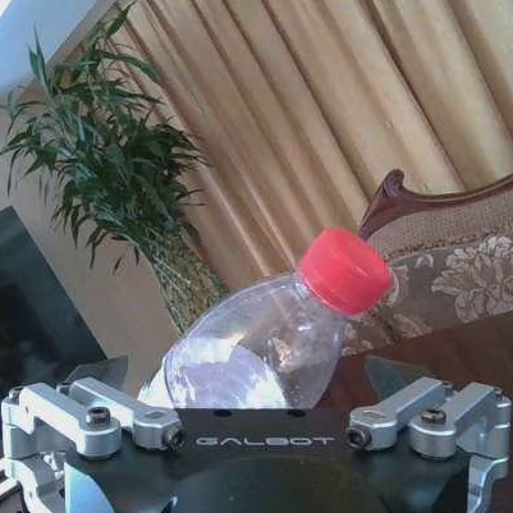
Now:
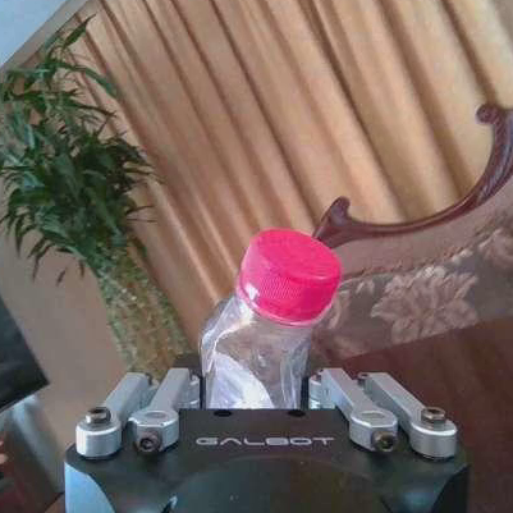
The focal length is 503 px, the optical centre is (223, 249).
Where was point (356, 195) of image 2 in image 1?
[410, 166]
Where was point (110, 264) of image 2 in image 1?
[164, 249]
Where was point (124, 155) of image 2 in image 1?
[172, 141]
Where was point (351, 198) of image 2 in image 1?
[405, 170]
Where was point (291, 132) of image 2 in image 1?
[338, 105]
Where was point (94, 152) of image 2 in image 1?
[142, 140]
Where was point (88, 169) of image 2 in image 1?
[138, 157]
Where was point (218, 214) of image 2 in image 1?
[267, 193]
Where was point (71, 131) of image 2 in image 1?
[118, 120]
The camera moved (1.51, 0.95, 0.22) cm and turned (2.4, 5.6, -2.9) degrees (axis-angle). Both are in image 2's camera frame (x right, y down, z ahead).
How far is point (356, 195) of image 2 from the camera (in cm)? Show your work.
Match in image 1: (410, 166)
Lens distortion: small
Without the rotation = (410, 166) rotated by (-2.4, -5.6, 2.9) degrees = (358, 198)
Parallax in y = 198 - 195 = 3 px, too small to triangulate
Depth ≈ 234.6 cm
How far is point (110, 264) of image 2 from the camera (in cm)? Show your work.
Match in image 1: (164, 249)
Lens distortion: small
Without the rotation = (164, 249) rotated by (-2.4, -5.6, 2.9) degrees = (113, 266)
Parallax in x = 113 - 110 = 3 px, too small to triangulate
Depth ≈ 221.2 cm
